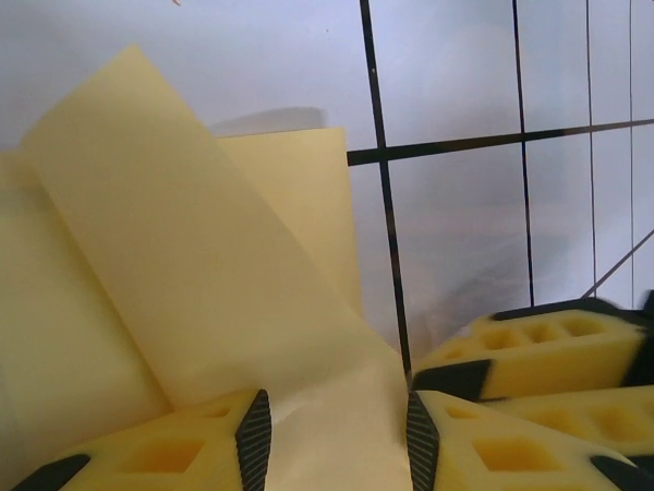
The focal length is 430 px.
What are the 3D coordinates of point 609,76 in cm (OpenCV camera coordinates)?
(18.7, -11.1, 28.2)

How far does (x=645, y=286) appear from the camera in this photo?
384mm

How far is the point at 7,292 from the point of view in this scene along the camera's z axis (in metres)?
0.07

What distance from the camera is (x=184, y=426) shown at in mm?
72

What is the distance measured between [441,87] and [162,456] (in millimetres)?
134

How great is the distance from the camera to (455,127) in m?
0.15

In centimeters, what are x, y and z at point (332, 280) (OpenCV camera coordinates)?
(0.2, 0.9, 11.3)

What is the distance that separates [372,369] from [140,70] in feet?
0.29

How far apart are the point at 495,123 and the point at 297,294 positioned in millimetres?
122

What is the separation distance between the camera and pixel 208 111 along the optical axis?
89 millimetres

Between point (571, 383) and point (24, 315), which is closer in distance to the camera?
point (24, 315)

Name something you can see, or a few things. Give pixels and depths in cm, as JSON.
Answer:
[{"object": "paper", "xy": [181, 263], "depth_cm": 8.1}]

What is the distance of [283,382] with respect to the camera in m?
0.10

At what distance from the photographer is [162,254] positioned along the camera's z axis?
0.258 ft

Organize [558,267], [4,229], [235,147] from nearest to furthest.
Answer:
[4,229] → [235,147] → [558,267]

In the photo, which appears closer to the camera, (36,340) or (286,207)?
(36,340)

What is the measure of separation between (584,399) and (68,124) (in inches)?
4.58

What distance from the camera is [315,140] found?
0.348 feet
